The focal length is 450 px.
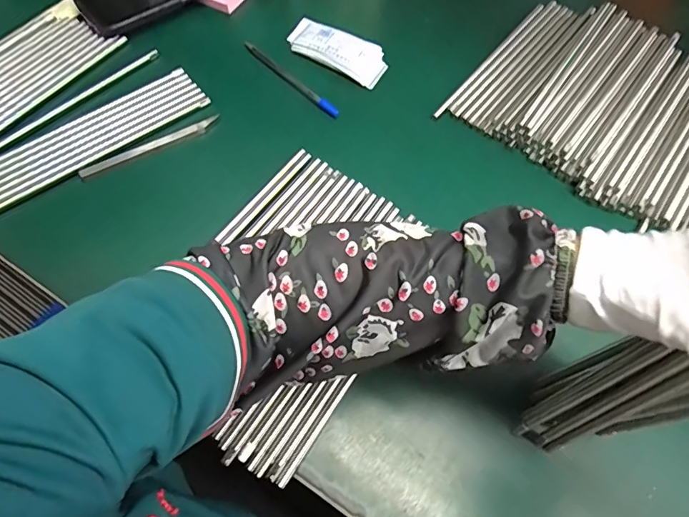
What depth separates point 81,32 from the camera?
19.39 inches

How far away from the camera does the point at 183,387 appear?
20.1cm

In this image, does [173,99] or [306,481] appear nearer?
[306,481]

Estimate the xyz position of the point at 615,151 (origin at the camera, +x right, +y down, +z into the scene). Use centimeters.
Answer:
(27.0, -10.7, 45.1)

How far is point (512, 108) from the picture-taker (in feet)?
1.550

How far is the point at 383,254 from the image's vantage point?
234 mm

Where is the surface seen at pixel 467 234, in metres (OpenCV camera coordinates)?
(0.064, -0.012, 0.234)

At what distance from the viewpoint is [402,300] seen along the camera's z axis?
23.0 centimetres

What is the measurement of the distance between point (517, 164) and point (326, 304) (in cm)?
32.1

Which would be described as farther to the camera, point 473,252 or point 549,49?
point 549,49

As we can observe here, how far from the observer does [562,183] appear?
1.487ft

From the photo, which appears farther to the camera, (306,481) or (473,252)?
(306,481)

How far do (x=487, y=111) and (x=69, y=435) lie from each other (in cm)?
45.5

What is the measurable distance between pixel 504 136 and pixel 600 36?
189mm

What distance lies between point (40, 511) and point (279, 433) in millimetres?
186

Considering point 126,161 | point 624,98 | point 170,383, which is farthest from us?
point 624,98

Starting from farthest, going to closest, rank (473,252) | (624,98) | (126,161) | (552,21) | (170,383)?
(552,21) → (624,98) → (126,161) → (473,252) → (170,383)

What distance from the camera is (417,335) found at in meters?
0.251

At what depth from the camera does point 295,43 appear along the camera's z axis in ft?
1.676

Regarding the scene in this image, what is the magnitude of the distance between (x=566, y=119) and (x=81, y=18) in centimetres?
53.3

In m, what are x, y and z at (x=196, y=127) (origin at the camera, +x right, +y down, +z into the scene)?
(-0.144, -0.128, 0.443)

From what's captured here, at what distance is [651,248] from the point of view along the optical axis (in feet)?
0.701
